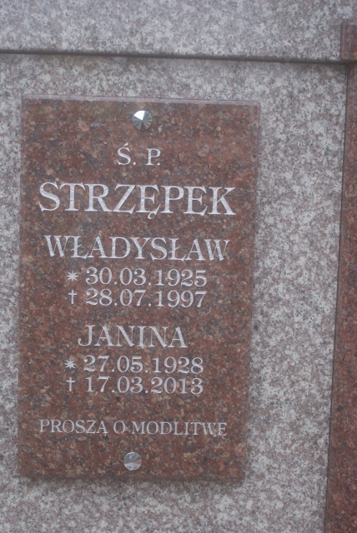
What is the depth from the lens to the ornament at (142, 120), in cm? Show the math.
Edge pixels: (142, 109), (142, 130)
True span across the line of sight ≈ 2.6 cm
Span in the image = 130 − 109 = 21 px
Focal length ≈ 770 px
Depth = focal length × true span ÷ span in the image = 770 × 2.6 ÷ 21 = 95.3 cm
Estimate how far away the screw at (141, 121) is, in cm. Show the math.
Edge pixels: (142, 109), (142, 130)
True span across the line of sight ≈ 2.6 cm
Span in the image = 130 − 109 = 21 px
Depth = focal length × true span ÷ span in the image = 770 × 2.6 ÷ 21 = 95.3 cm
